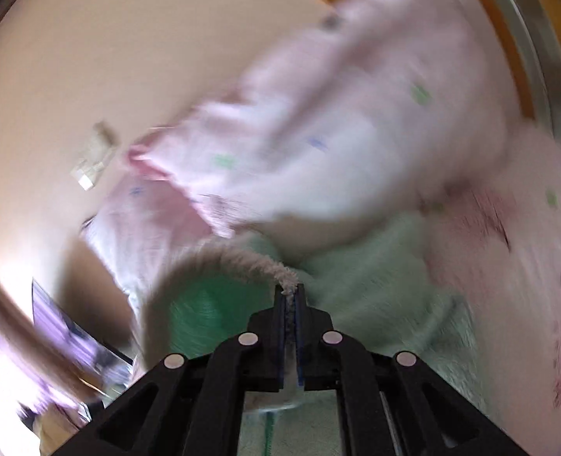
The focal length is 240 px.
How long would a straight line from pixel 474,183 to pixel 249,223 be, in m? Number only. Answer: 0.340
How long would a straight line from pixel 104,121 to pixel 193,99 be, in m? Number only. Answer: 0.226
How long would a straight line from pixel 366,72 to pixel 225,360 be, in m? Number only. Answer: 0.246
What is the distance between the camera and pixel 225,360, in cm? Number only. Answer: 6.5
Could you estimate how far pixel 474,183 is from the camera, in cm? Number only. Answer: 25.5
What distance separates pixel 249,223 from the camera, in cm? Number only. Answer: 34.4
